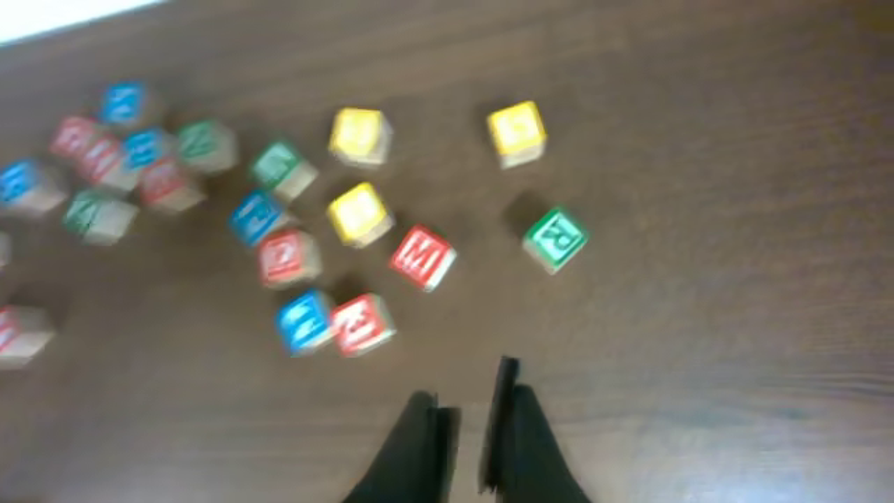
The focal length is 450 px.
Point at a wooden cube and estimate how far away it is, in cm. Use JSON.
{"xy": [365, 329], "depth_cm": 30.8}
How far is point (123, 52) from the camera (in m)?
0.428
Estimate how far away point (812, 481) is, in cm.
27.4
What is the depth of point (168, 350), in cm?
36.4
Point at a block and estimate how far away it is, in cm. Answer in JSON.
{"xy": [556, 236], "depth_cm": 29.7}
